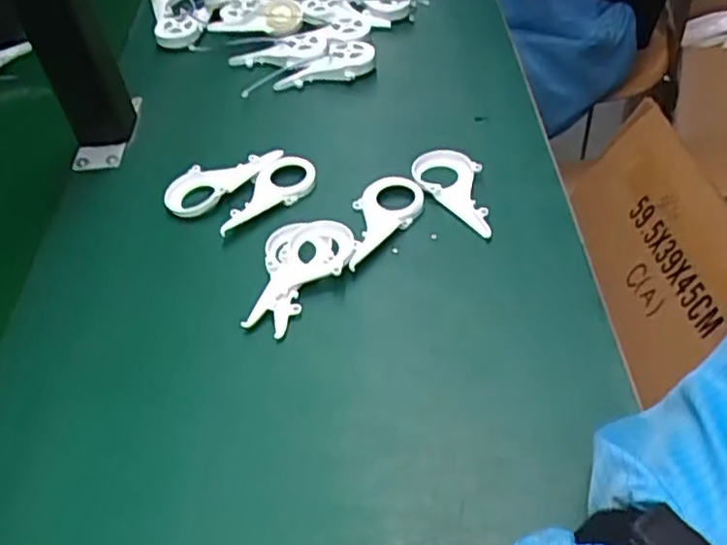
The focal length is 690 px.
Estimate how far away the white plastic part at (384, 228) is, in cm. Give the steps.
Endpoints: (348, 262), (424, 200)
True size ≈ 6.9 cm
Size in the image = √((424 - 348)² + (262 - 200)²) = 98 px
Depth = focal length × true size / size in the image = 690 × 6.9 / 98 = 48.6 cm
